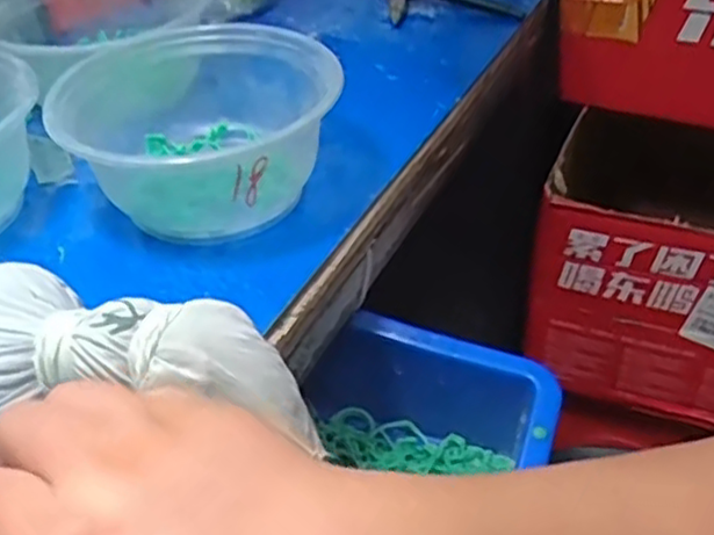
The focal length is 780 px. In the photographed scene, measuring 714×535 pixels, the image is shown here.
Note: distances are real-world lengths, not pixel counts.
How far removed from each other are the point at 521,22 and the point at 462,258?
0.637ft

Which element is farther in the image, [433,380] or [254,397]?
[433,380]

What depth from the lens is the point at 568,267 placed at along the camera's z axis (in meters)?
0.575

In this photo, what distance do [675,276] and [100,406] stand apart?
0.433 m

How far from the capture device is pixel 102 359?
0.265m

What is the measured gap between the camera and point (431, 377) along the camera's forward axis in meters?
0.418

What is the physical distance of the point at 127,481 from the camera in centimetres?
20.3

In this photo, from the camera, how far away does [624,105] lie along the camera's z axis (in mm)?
633

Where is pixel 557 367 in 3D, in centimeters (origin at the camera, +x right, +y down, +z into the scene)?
(16.3, 8.1, 63.4)

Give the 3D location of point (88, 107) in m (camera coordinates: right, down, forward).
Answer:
(-0.131, -0.078, 0.380)

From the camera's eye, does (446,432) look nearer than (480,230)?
Yes

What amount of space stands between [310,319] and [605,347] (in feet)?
1.087

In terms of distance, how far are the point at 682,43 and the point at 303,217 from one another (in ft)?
1.197

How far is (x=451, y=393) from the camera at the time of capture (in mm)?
420

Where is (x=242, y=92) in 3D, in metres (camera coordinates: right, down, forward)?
(-0.062, -0.095, 0.424)

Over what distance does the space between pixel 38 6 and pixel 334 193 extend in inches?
10.08

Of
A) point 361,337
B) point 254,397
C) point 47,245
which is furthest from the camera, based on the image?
point 361,337

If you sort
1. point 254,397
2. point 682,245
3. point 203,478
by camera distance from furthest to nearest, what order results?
point 682,245 > point 254,397 > point 203,478

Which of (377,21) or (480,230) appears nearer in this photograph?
(377,21)

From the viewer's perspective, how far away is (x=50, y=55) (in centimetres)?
41.1

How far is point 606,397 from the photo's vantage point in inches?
24.87

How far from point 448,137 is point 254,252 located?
0.158 meters

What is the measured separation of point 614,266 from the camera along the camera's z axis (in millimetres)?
558
